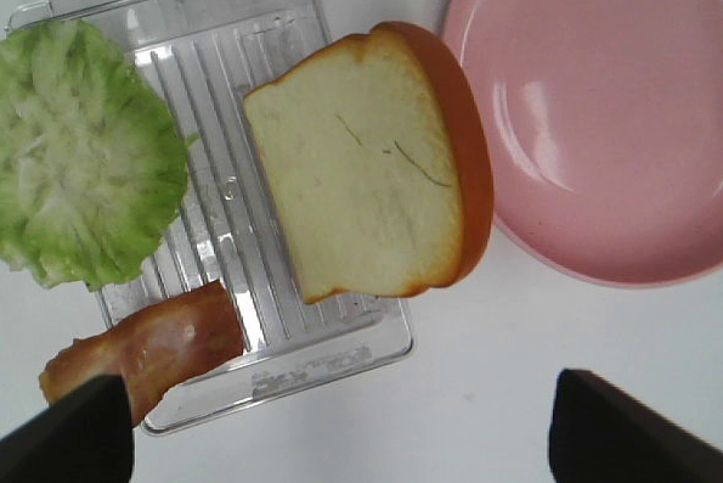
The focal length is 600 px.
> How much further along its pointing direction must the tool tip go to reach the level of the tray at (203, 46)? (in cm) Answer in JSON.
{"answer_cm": 22.8}
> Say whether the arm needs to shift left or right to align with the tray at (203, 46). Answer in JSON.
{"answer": "left"}
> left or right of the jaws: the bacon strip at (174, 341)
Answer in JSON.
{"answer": "left"}
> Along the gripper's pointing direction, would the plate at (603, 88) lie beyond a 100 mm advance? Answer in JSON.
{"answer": true}
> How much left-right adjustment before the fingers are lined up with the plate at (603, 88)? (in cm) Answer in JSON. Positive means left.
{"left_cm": -14.5}
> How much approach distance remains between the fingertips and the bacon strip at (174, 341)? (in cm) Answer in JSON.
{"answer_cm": 17.1}
